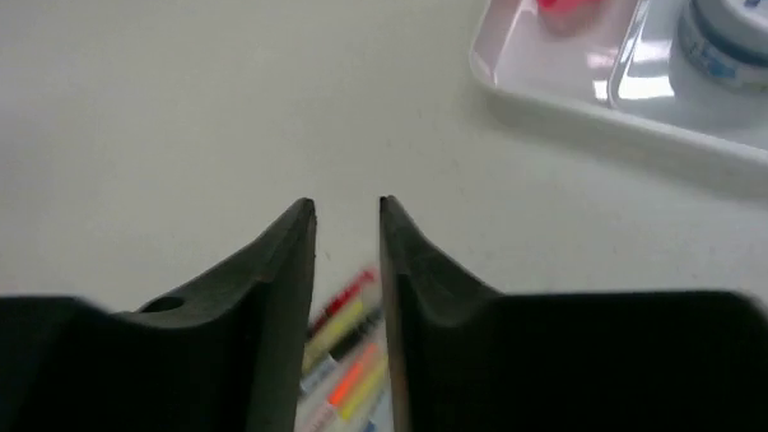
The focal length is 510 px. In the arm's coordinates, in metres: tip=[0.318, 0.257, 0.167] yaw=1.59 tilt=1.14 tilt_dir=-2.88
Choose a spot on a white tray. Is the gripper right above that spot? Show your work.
White tray: pixel (619, 74)
Spot straight below the gripper: (480, 225)
Error right in the image ≈ 0.076 m
Error up in the image ≈ 0.072 m
Image right, in the arm's axes = (cos(yaw), sin(yaw)) = (cos(1.59), sin(1.59)) = (-0.019, 1.000)
Image up, in the arm's axes = (-sin(yaw), cos(yaw)) = (-1.000, -0.019)
Move = error right · image right + error up · image up = 0.076 · (-0.019, 1.000) + 0.072 · (-1.000, -0.019) = (-0.073, 0.075) m
Goal = tip + move = (0.318, 0.257) + (-0.073, 0.075) = (0.245, 0.332) m
Length of the move = √((-0.073)² + 0.075²) = 0.105 m
Lined up (within 0.02 m)? 0.105 ≥ 0.02, so no
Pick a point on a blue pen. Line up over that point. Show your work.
Blue pen: pixel (378, 418)
Spot straight below the gripper: (480, 225)
Error right in the image ≈ -0.065 m
Error up in the image ≈ -0.107 m
Image right, in the arm's axes = (cos(yaw), sin(yaw)) = (cos(1.59), sin(1.59)) = (-0.019, 1.000)
Image up, in the arm's axes = (-sin(yaw), cos(yaw)) = (-1.000, -0.019)
Move = error right · image right + error up · image up = -0.065 · (-0.019, 1.000) + (-0.107) · (-1.000, -0.019) = (0.108, -0.063) m
Goal = tip + move = (0.318, 0.257) + (0.108, -0.063) = (0.426, 0.194) m
Length of the move = √(0.108² + (-0.063)²) = 0.125 m
Lined up to begin with (within 0.02 m)? 0.125 ≥ 0.02, so no
